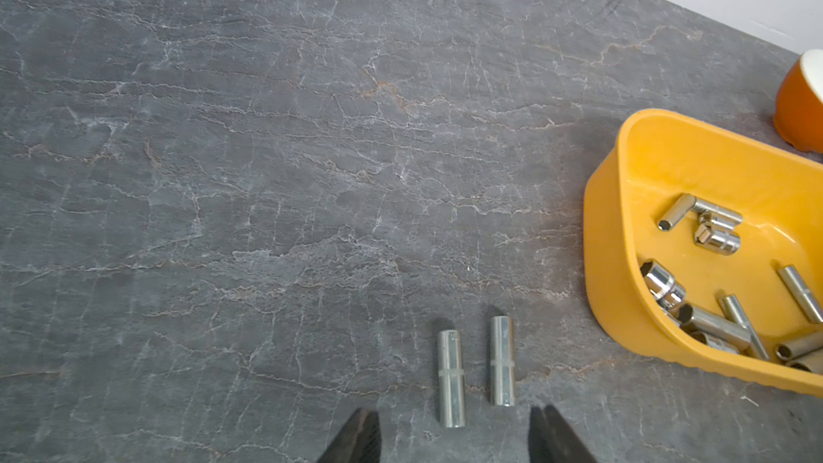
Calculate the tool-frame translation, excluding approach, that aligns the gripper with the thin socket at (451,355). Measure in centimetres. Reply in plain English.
To line the gripper up with the thin socket at (451,355) in its own frame, it should move 0.1cm left and 6.7cm down.

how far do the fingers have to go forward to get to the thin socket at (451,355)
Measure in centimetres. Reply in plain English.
The forward distance from the fingertips along the gripper's axis to the thin socket at (451,355) is 8.6cm.

